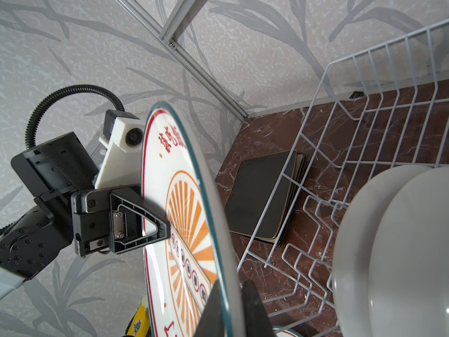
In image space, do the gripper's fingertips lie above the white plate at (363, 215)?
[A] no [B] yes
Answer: [A] no
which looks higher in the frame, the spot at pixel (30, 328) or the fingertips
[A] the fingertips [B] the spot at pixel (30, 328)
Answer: [A] the fingertips
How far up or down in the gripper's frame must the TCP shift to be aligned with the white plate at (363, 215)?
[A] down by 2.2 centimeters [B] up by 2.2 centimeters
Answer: [A] down by 2.2 centimeters
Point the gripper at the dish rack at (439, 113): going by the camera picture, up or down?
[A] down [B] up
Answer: [B] up
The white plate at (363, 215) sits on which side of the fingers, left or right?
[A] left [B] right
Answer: [B] right
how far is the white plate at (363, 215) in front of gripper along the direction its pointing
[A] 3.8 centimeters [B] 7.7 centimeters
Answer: [B] 7.7 centimeters
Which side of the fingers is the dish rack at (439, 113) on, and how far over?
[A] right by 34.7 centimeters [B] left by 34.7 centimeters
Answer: [A] right by 34.7 centimeters
